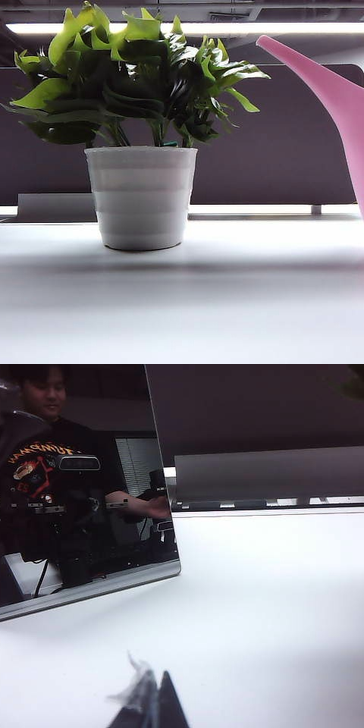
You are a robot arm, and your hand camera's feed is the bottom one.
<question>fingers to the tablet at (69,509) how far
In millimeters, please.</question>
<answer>254</answer>
